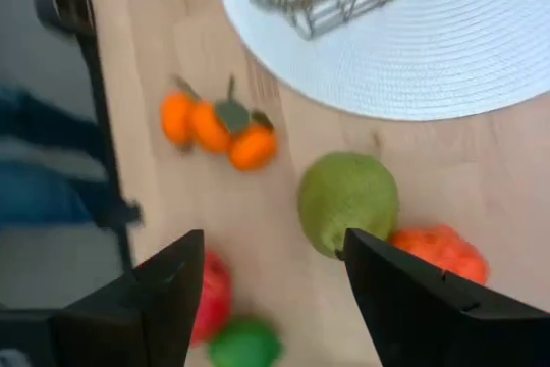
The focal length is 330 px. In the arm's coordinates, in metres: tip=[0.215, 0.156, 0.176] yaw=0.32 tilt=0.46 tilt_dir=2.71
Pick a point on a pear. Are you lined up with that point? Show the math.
Pear: pixel (347, 200)
Going straight down, the gripper lands at: (317, 205)
Offset right in the picture ≈ 0.018 m
Offset up in the picture ≈ 0.004 m
Picture right, in the arm's axes = (cos(yaw), sin(yaw)) = (cos(0.32), sin(0.32)) = (0.949, 0.315)
Picture up, in the arm's axes = (-sin(yaw), cos(yaw)) = (-0.315, 0.949)
Move = offset right × picture right + offset up × picture up = 0.018 × (0.949, 0.315) + 0.004 × (-0.315, 0.949) = (0.016, 0.009) m
New position = tip + move = (0.215, 0.156) + (0.016, 0.009) = (0.231, 0.165) m
Distance to move = √(0.016² + 0.009²) = 0.018 m
Lined up (within 0.02 m)? 0.018 < 0.02, so yes
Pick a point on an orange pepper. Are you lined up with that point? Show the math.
Orange pepper: pixel (439, 253)
Going straight down, the gripper lands at: (317, 205)
Offset right in the picture ≈ 0.076 m
Offset up in the picture ≈ -0.031 m
Picture right, in the arm's axes = (cos(yaw), sin(yaw)) = (cos(0.32), sin(0.32)) = (0.949, 0.315)
Picture up, in the arm's axes = (-sin(yaw), cos(yaw)) = (-0.315, 0.949)
Move = offset right × picture right + offset up × picture up = 0.076 × (0.949, 0.315) + (-0.031) × (-0.315, 0.949) = (0.082, -0.005) m
New position = tip + move = (0.215, 0.156) + (0.082, -0.005) = (0.297, 0.151) m
Distance to move = √(0.082² + (-0.005)²) = 0.082 m
Lined up (within 0.02 m)? 0.082 ≥ 0.02, so no
